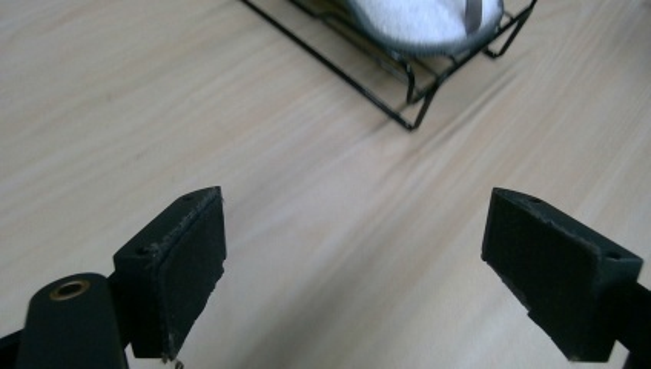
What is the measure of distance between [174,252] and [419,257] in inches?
5.32

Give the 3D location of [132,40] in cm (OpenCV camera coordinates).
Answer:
(-13.9, -10.4, 23.8)

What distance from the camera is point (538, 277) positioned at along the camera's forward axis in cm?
7.7

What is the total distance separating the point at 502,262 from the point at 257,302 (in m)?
0.11

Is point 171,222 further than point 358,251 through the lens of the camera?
No

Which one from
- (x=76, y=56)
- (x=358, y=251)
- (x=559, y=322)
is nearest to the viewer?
(x=559, y=322)

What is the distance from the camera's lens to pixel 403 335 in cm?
15.5

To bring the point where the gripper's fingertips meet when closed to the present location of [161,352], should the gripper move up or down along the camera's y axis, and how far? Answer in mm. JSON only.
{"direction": "down", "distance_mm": 26}

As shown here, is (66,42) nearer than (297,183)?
No

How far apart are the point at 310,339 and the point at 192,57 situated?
0.20 meters

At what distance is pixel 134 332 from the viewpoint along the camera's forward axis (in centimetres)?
6.6

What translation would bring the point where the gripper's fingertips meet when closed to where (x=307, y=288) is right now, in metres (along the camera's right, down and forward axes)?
(-0.018, 0.043, 0.049)

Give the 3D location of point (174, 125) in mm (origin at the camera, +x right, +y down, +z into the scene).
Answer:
(-93, -36, 204)

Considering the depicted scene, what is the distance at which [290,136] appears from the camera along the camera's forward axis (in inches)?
8.10

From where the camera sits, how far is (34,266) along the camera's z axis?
0.16 meters

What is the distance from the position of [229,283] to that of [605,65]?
0.32m

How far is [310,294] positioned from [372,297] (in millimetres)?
30

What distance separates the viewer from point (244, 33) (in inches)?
9.84

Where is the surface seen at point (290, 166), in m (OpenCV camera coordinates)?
(-0.020, -0.010, 0.195)

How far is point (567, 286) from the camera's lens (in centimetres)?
7.0

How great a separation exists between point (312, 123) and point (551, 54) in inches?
8.19

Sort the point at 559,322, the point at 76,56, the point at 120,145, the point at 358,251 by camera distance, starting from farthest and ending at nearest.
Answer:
the point at 76,56 > the point at 120,145 > the point at 358,251 > the point at 559,322

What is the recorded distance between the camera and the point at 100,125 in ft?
0.66

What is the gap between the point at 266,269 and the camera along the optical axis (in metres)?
0.17

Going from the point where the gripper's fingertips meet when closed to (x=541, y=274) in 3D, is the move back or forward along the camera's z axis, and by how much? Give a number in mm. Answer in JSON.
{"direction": "back", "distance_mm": 37}

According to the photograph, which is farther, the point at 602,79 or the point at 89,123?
the point at 602,79

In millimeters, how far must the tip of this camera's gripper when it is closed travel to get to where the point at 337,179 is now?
80
